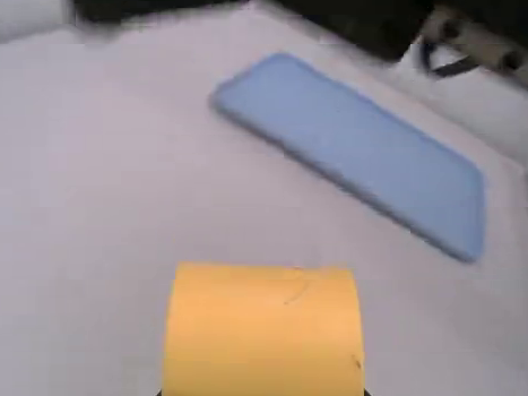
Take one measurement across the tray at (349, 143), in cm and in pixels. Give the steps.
Actual span: about 40.7 cm
Opposite edges: (241, 73), (484, 222)
Apparent span = sqrt((484 - 241)^2 + (222 - 73)^2) = 285 px
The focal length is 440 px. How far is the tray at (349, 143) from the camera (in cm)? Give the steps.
Depth = focal length * actual span / apparent span = 440 * 40.7 / 285 = 62.8 cm
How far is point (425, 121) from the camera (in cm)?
77.3
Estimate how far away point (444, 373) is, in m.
0.388
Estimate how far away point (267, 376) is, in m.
0.066
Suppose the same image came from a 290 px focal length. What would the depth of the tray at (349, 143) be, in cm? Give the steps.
Depth = focal length * actual span / apparent span = 290 * 40.7 / 285 = 41.4 cm
